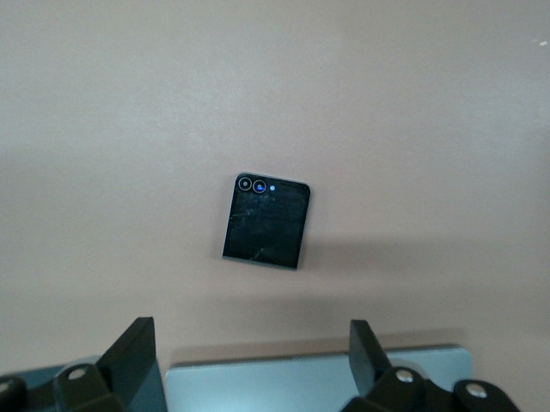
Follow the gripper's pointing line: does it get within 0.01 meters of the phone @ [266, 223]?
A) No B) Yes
A
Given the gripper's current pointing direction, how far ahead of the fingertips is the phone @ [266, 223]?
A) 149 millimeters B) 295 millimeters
A
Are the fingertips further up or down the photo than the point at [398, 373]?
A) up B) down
A
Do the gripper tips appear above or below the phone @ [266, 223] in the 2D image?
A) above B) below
B
